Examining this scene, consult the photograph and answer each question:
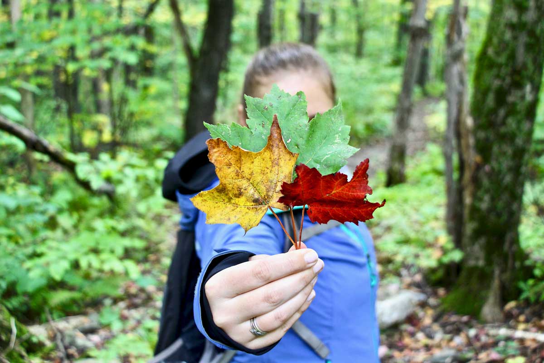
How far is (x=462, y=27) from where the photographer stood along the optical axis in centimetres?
406

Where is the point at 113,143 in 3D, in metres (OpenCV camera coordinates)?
(-2.67, -0.65, 6.17)

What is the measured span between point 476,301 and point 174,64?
10.8 metres

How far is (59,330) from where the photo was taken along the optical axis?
3047mm

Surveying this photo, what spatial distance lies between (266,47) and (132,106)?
553cm

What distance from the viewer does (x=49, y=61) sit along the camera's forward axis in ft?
16.1

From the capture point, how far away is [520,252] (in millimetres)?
3391

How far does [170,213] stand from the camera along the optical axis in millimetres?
6746

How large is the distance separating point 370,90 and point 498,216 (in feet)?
45.4

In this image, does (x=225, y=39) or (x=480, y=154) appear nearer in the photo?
(x=480, y=154)

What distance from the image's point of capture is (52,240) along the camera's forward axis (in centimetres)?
328

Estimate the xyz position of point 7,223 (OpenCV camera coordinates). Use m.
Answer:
(-2.45, 0.39, 3.38)

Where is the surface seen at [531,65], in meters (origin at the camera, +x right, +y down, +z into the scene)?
(2.11, -0.94, 2.98)

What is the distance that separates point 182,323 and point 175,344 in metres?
0.09

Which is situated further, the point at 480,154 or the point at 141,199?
the point at 141,199

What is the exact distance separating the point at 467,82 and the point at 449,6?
37.8ft

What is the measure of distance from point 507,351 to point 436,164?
22.3 ft

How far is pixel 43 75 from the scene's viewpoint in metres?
9.77

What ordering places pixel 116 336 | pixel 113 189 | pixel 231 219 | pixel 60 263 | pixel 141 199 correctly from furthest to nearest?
1. pixel 141 199
2. pixel 113 189
3. pixel 116 336
4. pixel 60 263
5. pixel 231 219

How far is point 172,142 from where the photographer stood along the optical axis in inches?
380

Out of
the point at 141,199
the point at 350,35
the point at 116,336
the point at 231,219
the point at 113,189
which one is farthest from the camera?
the point at 350,35

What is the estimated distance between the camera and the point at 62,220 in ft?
12.8

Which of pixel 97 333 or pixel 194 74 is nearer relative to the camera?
pixel 97 333
